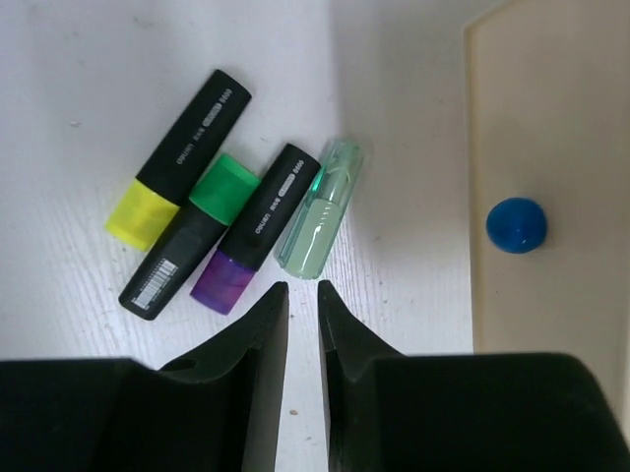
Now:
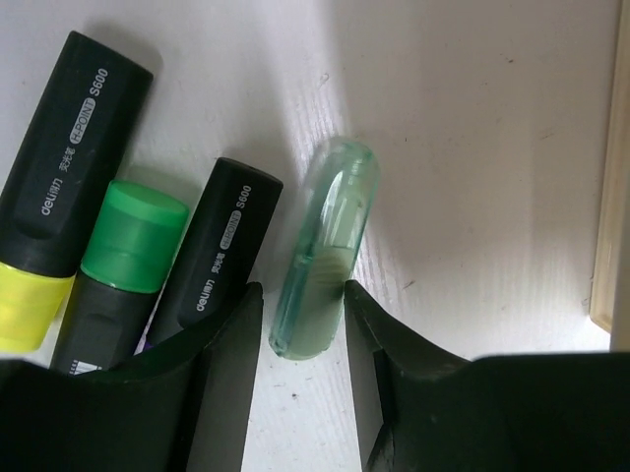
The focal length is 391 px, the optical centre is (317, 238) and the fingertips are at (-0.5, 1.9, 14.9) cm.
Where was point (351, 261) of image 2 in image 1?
[340, 215]
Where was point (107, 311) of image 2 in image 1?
[196, 229]
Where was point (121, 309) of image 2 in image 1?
[205, 228]
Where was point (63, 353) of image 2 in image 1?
[159, 256]
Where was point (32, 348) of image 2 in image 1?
[145, 249]
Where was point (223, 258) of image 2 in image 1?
[279, 201]
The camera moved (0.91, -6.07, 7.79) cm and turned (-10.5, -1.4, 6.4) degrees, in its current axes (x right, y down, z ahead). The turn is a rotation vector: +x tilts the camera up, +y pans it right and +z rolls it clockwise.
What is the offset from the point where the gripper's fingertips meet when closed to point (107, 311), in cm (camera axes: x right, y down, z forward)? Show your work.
Same point in image 1: (196, 229)
Lens distortion: small
Without the rotation = (196, 229) rotated by (10.5, 1.4, -6.4) degrees = (200, 170)
Disparity in y = 170 − 311 = -141 px
Pixels from centre = 170 − 238 = -68 px
Depth = (focal length × move down − pixels from centre × move ahead) ÷ disparity = (391 × (-6.07) − (-68) × 7.79) ÷ (-141) = (-2373.37 − (-529.72)) ÷ (-141) = -1843.65 ÷ (-141) = 13.1 cm
Right of the camera = (x − centre x) × depth ÷ focal length = (107 − 317) × 13.1 ÷ 391 = -7.0 cm
Down from the camera = (y − centre y) × depth ÷ focal length = (311 − 238) × 13.1 ÷ 391 = 2.4 cm
From the fingertips = (right, down, depth) − fingertips = (-7.0, 2.4, 13.1) − (-0.5, 1.9, 14.9) = (-6.5, 0.5, -1.8) cm
Between the fingers? no
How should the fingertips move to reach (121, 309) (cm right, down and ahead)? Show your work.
Same point in image 1: (205, 228)
Lens distortion: small
Without the rotation = (205, 228) rotated by (10.5, 1.4, -6.4) degrees = (209, 168)
Disparity in y = 168 − 309 = -141 px
Pixels from centre = 168 − 238 = -70 px
Depth = (focal length × move down − pixels from centre × move ahead) ÷ disparity = (391 × (-6.07) − (-70) × 7.79) ÷ (-141) = (-2373.37 − (-545.3)) ÷ (-141) = -1828.07 ÷ (-141) = 13.0 cm
Right of the camera = (x − centre x) × depth ÷ focal length = (121 − 317) × 13.0 ÷ 391 = -6.5 cm
Down from the camera = (y − centre y) × depth ÷ focal length = (309 − 238) × 13.0 ÷ 391 = 2.4 cm
From the fingertips = (right, down, depth) − fingertips = (-6.5, 2.4, 13.0) − (-0.5, 1.9, 14.9) = (-6.0, 0.5, -1.9) cm
Between the fingers? no
